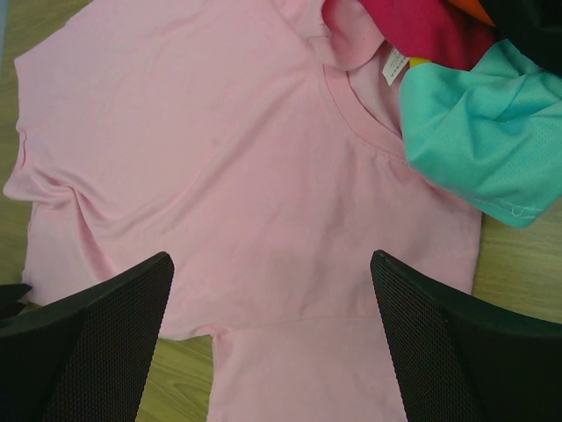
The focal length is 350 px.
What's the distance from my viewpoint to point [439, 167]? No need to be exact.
about 0.17 m
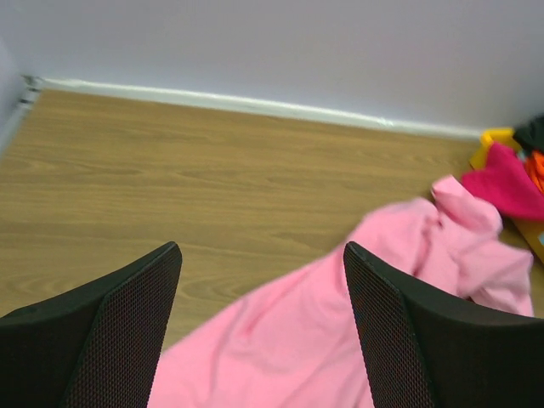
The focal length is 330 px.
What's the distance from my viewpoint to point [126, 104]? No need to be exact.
about 0.52 m
